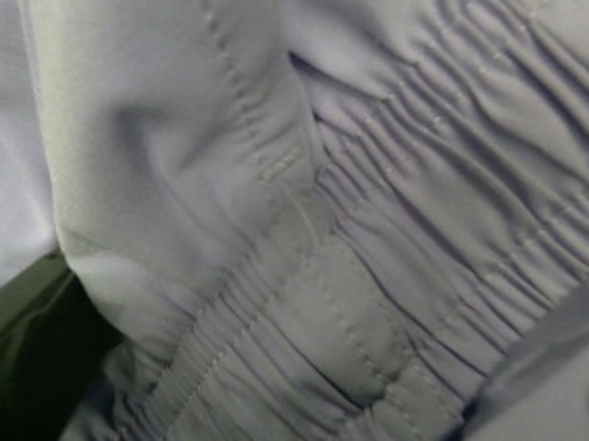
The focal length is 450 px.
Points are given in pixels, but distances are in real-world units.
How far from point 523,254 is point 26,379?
0.076m

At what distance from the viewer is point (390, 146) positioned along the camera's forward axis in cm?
7.3

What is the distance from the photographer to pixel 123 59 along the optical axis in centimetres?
6.4

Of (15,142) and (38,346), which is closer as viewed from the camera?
(38,346)

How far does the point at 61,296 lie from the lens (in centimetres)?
7.0

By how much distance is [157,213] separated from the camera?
0.071m

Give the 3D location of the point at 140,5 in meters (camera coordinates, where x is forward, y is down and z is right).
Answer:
(0.061, -0.030, -0.021)

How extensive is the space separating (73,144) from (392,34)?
2.06 inches

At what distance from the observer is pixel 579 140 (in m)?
0.069

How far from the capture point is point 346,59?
2.90 inches

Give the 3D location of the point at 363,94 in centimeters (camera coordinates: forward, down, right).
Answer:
(7.4, -2.0, 1.1)

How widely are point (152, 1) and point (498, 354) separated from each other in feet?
0.234

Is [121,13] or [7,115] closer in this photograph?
[121,13]

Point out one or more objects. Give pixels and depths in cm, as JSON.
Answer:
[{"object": "lavender garment", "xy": [325, 238], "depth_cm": 7.3}]

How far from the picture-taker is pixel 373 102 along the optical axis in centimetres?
7.4

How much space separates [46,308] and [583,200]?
0.083 m

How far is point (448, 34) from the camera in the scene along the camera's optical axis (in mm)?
71

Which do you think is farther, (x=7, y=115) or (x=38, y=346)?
(x=7, y=115)
